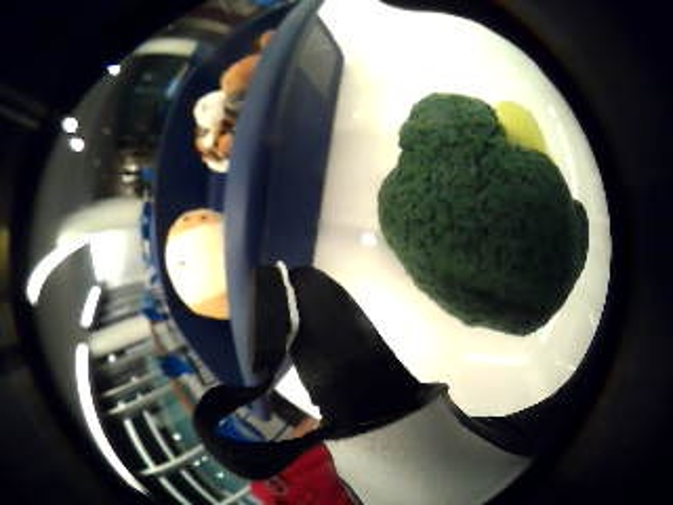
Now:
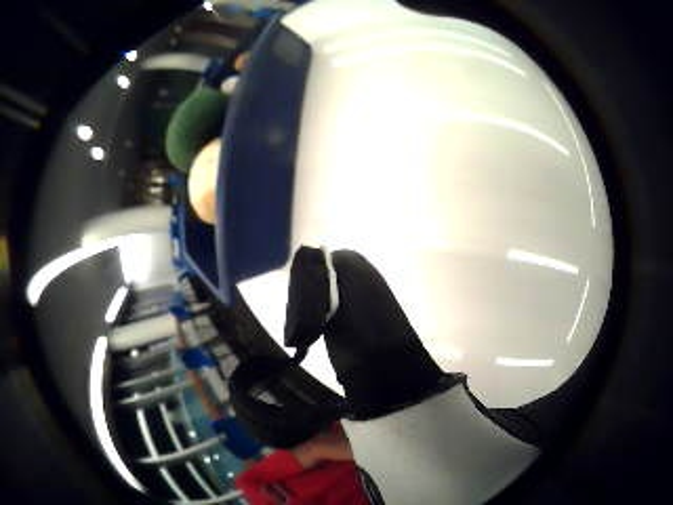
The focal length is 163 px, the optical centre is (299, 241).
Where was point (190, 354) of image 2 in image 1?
[169, 361]
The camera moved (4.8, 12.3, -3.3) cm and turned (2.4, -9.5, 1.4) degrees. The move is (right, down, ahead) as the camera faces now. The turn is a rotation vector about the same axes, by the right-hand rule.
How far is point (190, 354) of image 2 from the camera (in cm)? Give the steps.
In image 1: (169, 361)
Lens distortion: too large to triangulate
Depth ≈ 136.4 cm
